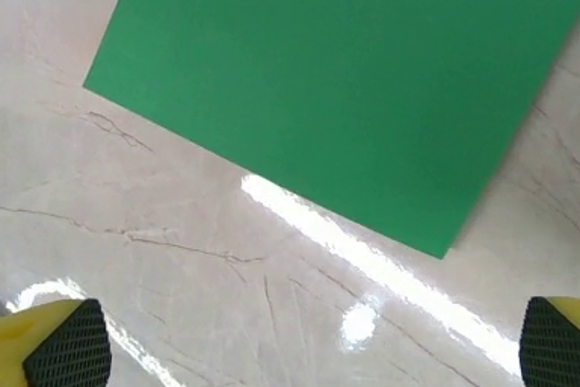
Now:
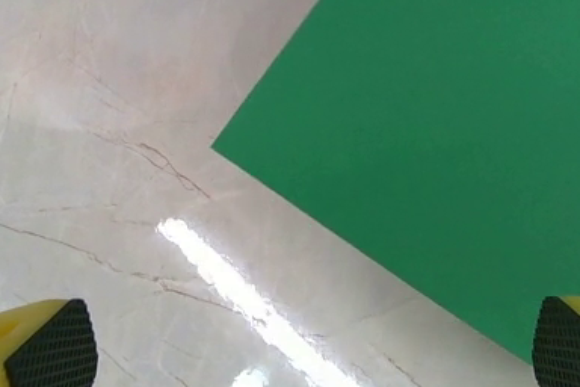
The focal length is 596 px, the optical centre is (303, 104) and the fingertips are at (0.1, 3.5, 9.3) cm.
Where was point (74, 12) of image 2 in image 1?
[16, 4]
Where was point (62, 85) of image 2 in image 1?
[20, 73]
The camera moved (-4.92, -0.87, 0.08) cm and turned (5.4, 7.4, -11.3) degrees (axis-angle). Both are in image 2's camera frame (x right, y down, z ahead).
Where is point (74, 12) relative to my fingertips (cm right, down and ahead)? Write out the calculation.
Match in image 1: (16, 4)
Lens distortion: small
Corrected for the turn = (16, 4) rotated by (-5.4, -7.4, 11.3) degrees = (-58, -9)
Shift in x = -58 - 74 = -132 px
Pixels from centre = -58 - 303 = -361 px
Depth = (focal length * move right - pixels from centre * move ahead) / shift = (596 * (-4.92) - (-361) * 0.08) / (-132) = (-2932.32 - (-28.88)) / (-132) = -2903.44 / (-132) = 22.0 cm
Right of the camera = (x - centre x) * depth / focal length = (74 - 303) * 22.0 / 596 = -8.5 cm
Down from the camera = (y - centre y) * depth / focal length = (12 - 104) * 22.0 / 596 = -3.4 cm
From the fingertips = (right, down, depth) - fingertips = (-8.5, -3.4, 22.0) - (0.1, 3.5, 9.3) = (-8.6, -6.9, 12.7) cm
Is that point where the fingertips would close? no
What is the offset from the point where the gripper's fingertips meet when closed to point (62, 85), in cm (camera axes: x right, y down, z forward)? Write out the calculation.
Match in image 1: (20, 73)
Lens distortion: small
Corrected for the turn = (20, 73) rotated by (-5.4, -7.4, 11.3) degrees = (-72, 62)
Shift in x = -72 - 62 = -134 px
Pixels from centre = -72 - 303 = -375 px
Depth = (focal length * move right - pixels from centre * move ahead) / shift = (596 * (-4.92) - (-375) * 0.08) / (-134) = (-2932.32 - (-30)) / (-134) = -2902.32 / (-134) = 21.7 cm
Right of the camera = (x - centre x) * depth / focal length = (62 - 303) * 21.7 / 596 = -8.8 cm
Down from the camera = (y - centre y) * depth / focal length = (85 - 104) * 21.7 / 596 = -0.7 cm
From the fingertips = (right, down, depth) - fingertips = (-8.8, -0.7, 21.7) - (0.1, 3.5, 9.3) = (-8.9, -4.2, 12.4) cm
Is that point where the fingertips would close? no
